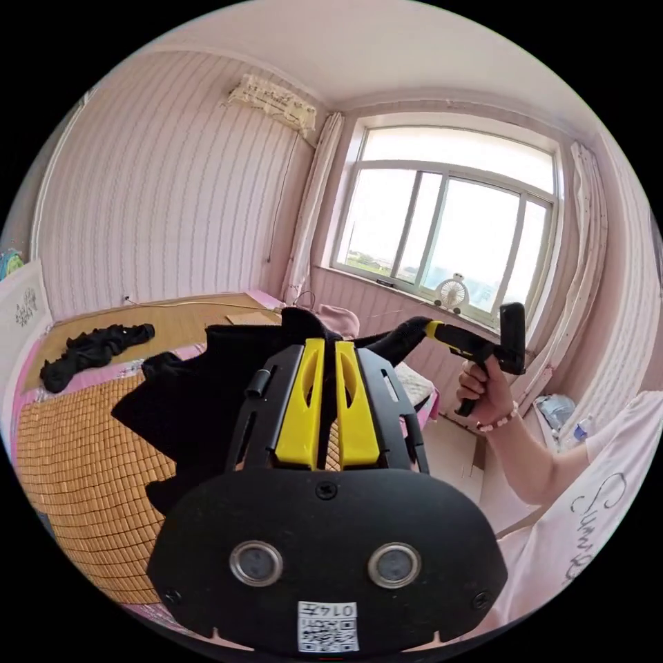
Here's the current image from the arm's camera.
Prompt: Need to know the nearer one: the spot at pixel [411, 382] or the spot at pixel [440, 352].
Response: The spot at pixel [411, 382].

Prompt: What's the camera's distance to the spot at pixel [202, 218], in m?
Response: 1.44 m.

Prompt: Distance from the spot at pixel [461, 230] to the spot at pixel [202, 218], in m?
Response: 2.62 m.

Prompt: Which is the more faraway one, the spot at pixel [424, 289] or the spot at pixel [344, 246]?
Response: The spot at pixel [344, 246].

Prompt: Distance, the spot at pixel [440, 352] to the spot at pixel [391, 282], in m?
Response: 0.94 m.

